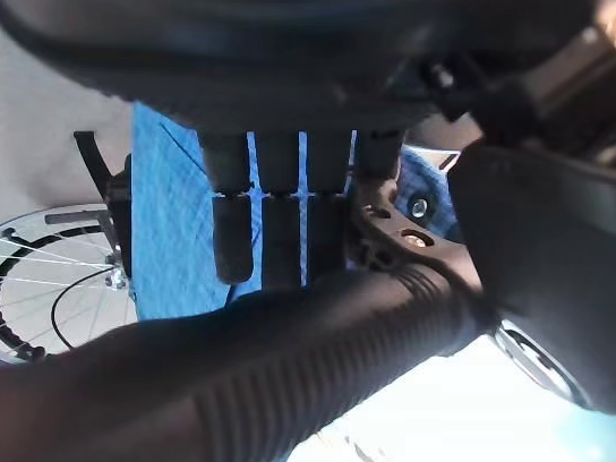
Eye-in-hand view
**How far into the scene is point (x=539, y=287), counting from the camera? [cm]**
6.6 centimetres

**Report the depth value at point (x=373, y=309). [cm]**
6.9 centimetres

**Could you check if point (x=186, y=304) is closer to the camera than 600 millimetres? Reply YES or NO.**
YES

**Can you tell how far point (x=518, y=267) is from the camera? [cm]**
6.8 centimetres

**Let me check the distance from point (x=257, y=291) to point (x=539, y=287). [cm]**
5.6 centimetres

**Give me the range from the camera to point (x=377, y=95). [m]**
0.065 metres

